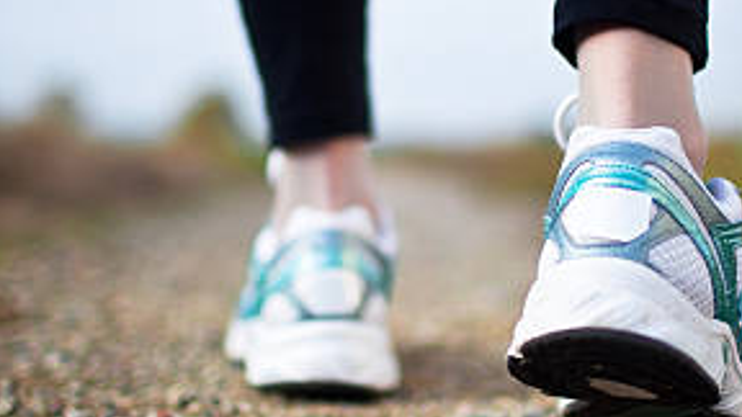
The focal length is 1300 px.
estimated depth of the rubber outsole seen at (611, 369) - 23.1 inches
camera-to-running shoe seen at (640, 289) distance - 22.8 inches
